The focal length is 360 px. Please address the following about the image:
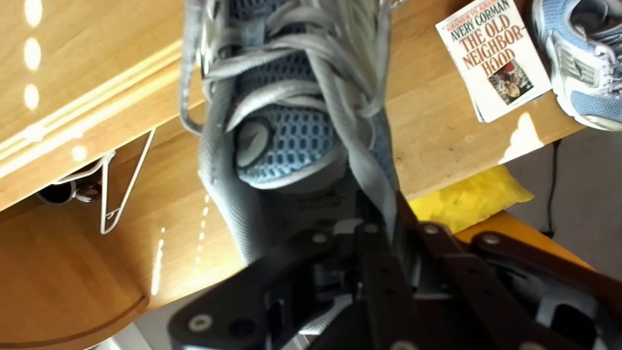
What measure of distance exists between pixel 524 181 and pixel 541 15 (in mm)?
1005

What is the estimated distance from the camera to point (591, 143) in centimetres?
134.0

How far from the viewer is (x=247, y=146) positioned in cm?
14.5

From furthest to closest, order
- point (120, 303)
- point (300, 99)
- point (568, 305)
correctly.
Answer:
1. point (120, 303)
2. point (300, 99)
3. point (568, 305)

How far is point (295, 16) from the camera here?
0.140 meters

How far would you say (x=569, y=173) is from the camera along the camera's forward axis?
4.513 ft

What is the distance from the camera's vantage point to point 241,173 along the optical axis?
14.5cm

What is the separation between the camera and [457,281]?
0.093 m

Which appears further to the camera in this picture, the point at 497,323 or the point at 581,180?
the point at 581,180

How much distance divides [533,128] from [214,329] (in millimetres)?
688

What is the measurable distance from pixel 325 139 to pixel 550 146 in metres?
1.511

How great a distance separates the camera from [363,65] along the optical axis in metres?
0.144

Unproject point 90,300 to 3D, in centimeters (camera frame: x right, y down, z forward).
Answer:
(-41.4, 23.7, 68.3)

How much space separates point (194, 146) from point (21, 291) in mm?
362

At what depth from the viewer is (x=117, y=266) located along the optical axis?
2.487ft

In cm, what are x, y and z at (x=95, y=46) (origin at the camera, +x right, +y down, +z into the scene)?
(-13.6, -8.1, 23.0)

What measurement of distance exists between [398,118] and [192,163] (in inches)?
15.53

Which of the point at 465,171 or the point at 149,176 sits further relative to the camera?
the point at 149,176

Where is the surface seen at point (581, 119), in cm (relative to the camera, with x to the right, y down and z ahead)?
(43.9, -9.0, 59.0)

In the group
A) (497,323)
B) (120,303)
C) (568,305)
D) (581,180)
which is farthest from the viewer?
(581,180)

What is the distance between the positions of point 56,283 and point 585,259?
1763 millimetres

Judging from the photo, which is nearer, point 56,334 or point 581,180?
point 56,334

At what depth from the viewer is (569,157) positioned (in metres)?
1.360
